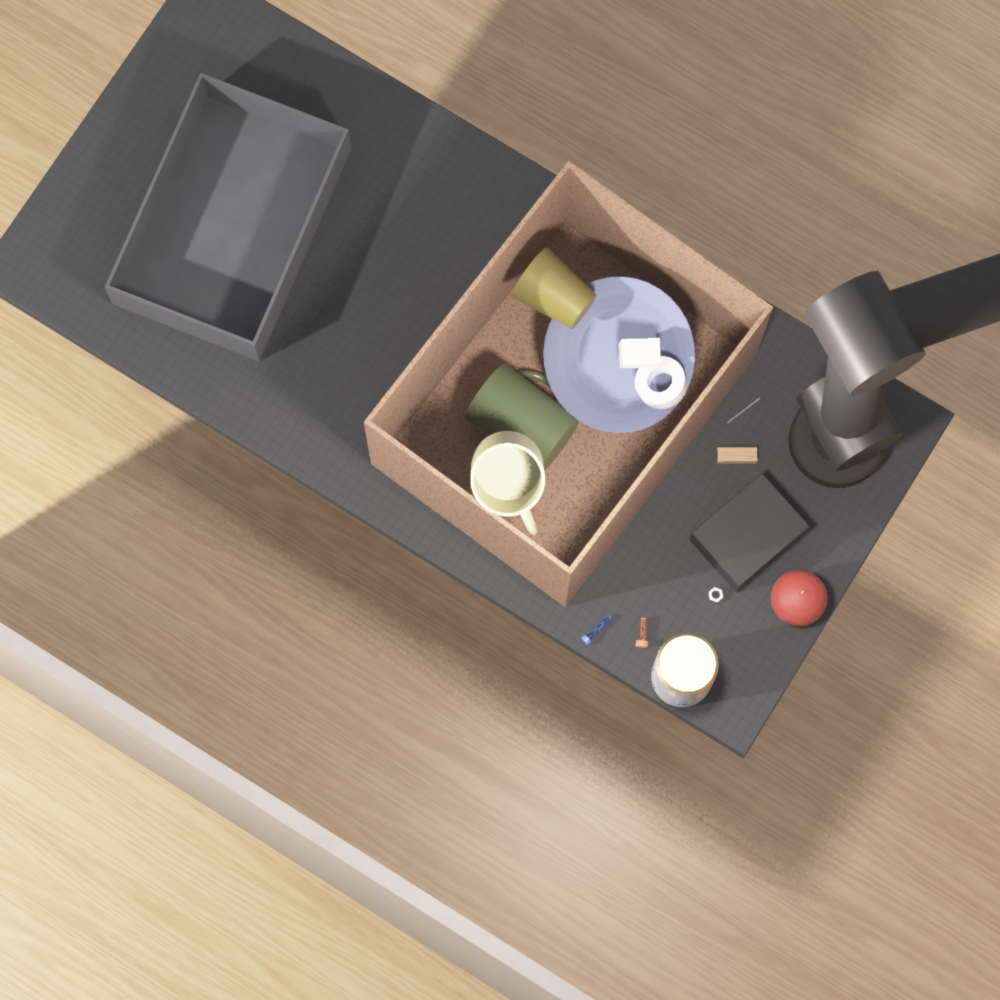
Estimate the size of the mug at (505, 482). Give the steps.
Actual size ~ 9.7 cm
Opposite edges: (501, 514), (514, 432)
Apparent size = sqrt((514 - 501)**2 + (514 - 432)**2) = 83 px
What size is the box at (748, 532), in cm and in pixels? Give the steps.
Actual size ~ 12.1 cm
Opposite edges: (711, 564), (786, 500)
Apparent size = sqrt((786 - 711)**2 + (564 - 500)**2) = 99 px
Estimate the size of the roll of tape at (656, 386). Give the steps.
Actual size ~ 5.9 cm
Opposite edges: (640, 395), (683, 372)
Apparent size = sqrt((683 - 640)**2 + (395 - 372)**2) = 49 px
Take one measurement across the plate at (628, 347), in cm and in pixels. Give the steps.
Actual size ~ 18.8 cm
Opposite edges: (567, 411), (673, 301)
Apparent size = sqrt((673 - 567)**2 + (411 - 301)**2) = 153 px
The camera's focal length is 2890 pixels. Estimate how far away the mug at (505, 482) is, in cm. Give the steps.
Distance = focal length * actual size / apparent size = 2890 * 9.7 / 83 = 337.7 cm
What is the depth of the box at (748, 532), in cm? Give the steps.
Distance = focal length * actual size / apparent size = 2890 * 12.1 / 99 = 353.2 cm
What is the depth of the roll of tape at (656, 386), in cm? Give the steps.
Distance = focal length * actual size / apparent size = 2890 * 5.9 / 49 = 348.0 cm
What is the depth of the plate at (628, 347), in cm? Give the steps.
Distance = focal length * actual size / apparent size = 2890 * 18.8 / 153 = 355.1 cm
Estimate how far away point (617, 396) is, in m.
3.529
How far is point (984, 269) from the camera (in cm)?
305.8
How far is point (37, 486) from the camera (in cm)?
423.4
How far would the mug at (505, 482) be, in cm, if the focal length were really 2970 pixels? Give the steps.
Distance = focal length * actual size / apparent size = 2970 * 9.7 / 83 = 347.1 cm
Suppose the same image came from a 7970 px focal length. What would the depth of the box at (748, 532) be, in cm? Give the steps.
Distance = focal length * actual size / apparent size = 7970 * 12.1 / 99 = 974.1 cm
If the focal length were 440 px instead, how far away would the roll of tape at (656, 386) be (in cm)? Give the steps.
Distance = focal length * actual size / apparent size = 440 * 5.9 / 49 = 53.0 cm
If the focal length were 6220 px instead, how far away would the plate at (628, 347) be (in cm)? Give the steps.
Distance = focal length * actual size / apparent size = 6220 * 18.8 / 153 = 764.3 cm
